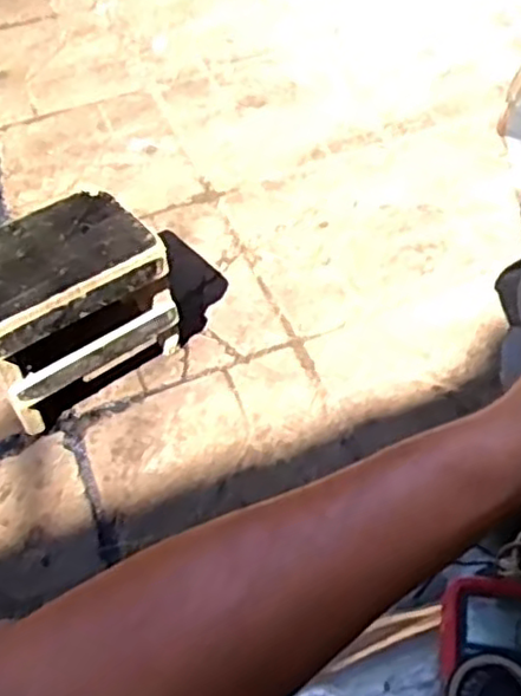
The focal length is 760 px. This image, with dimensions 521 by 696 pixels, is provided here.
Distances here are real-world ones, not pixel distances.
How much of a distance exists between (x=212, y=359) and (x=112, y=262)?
29.3 cm

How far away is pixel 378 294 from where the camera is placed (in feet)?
4.623

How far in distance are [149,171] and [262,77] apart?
1.334 feet

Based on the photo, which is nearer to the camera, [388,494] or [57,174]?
[388,494]

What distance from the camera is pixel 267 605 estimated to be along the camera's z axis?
306 millimetres

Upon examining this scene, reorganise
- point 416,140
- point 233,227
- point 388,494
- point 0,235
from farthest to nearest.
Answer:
point 416,140
point 233,227
point 0,235
point 388,494

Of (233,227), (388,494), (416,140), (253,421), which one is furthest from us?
(416,140)

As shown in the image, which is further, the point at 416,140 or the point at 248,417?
the point at 416,140

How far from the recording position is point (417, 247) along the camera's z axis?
1470 millimetres

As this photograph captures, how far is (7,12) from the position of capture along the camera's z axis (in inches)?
78.91

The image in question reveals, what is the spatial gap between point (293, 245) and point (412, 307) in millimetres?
262

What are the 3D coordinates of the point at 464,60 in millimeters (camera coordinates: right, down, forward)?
(478, -672, 1787)

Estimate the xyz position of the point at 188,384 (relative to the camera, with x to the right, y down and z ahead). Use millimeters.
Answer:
(-123, 63, 1301)

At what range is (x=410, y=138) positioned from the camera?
1685 millimetres

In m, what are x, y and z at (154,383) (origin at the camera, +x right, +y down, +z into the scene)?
(-0.182, 0.061, 1.300)

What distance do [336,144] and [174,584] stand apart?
148.6cm

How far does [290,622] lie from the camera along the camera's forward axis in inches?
12.27

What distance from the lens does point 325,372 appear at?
1312 millimetres

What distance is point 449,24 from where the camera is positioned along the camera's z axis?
1.875 m

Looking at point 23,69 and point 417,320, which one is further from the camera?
point 23,69

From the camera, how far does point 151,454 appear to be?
122.0 cm

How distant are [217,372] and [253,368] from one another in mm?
62
